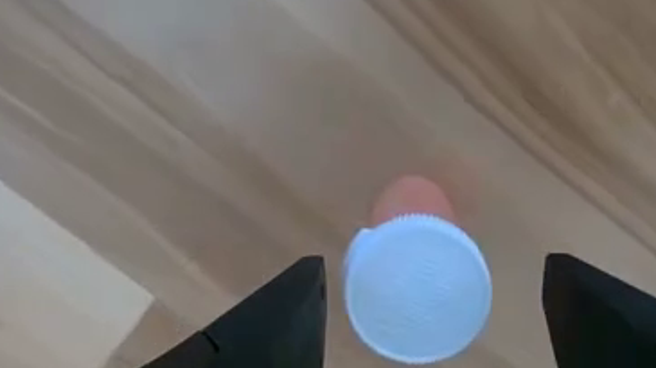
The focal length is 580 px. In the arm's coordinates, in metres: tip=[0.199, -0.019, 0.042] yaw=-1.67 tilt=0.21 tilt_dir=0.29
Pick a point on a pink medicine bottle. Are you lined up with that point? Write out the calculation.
Pink medicine bottle: at (414, 282)
Spot straight below the gripper: (444, 277)
Gap right in the picture: about -0.005 m
Gap up in the picture: about 0.001 m
Picture right, in the arm's axes = (cos(yaw), sin(yaw)) = (cos(-1.67), sin(-1.67)) = (-0.099, -0.995)
Picture up, in the arm's axes = (-sin(yaw), cos(yaw)) = (0.995, -0.099)
Move = gap right * picture right + gap up * picture up = -0.005 * (-0.099, -0.995) + 0.001 * (0.995, -0.099) = (0.001, 0.005) m
Target = tip + move = (0.199, -0.019) + (0.001, 0.005) = (0.200, -0.014) m
Distance to move = sqrt(0.001^2 + 0.005^2) = 0.005 m
Lined up (within 0.02 m)? 0.005 < 0.02, so yes
